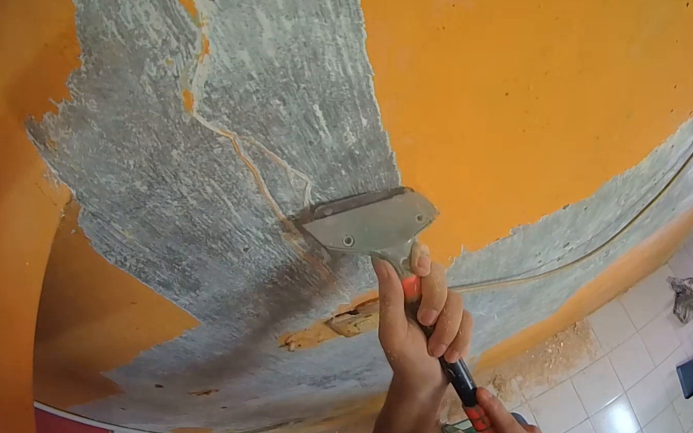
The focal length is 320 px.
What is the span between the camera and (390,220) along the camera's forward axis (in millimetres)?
245

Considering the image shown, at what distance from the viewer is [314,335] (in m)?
0.449

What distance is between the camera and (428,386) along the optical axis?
0.239 meters

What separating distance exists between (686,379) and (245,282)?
2.965 metres

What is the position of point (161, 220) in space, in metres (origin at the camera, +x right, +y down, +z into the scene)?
(-0.140, 0.000, 0.208)

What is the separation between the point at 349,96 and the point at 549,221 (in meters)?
0.368

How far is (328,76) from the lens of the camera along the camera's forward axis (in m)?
0.169

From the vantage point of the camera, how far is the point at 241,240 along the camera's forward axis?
0.820ft

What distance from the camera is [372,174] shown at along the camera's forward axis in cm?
23.9

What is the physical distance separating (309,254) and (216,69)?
0.613 ft

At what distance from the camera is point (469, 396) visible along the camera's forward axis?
0.228 meters

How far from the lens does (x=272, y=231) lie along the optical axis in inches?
9.95

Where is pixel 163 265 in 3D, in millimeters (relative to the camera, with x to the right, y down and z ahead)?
(-165, 39, 245)

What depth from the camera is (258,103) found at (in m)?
0.169

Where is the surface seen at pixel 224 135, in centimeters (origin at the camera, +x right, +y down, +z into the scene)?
(-7.5, -4.9, 17.7)
